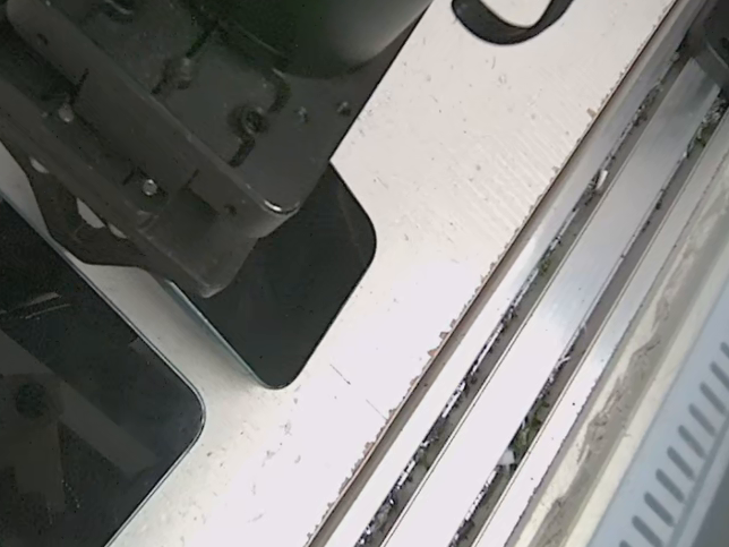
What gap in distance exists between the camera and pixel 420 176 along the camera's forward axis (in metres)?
0.30

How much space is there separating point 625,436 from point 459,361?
79 millimetres

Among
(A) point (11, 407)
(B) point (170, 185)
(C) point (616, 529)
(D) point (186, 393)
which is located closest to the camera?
(B) point (170, 185)

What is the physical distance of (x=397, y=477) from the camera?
283 mm

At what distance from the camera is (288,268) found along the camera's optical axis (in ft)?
0.89

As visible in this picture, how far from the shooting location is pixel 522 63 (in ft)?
1.09

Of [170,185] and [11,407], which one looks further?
[11,407]

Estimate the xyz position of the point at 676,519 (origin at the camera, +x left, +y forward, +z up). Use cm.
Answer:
(-12.7, 32.2, -9.4)

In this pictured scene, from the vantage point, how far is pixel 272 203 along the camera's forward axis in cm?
15.1

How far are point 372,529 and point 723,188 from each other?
0.724ft

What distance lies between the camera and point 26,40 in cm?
14.6

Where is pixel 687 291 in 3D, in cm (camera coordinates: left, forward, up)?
(-14.1, 34.3, -0.7)

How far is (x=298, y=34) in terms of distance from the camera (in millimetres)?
145

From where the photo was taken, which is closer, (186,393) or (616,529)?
(186,393)

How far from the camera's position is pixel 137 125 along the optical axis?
14.7 cm

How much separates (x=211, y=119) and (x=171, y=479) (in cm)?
13.8

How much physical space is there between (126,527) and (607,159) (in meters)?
0.25

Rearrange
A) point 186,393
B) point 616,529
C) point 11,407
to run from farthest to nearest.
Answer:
point 616,529, point 186,393, point 11,407

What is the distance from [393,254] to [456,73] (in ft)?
0.26

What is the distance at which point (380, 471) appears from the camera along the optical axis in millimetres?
275

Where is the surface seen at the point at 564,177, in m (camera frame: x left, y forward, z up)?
(-0.086, 0.332, 0.039)
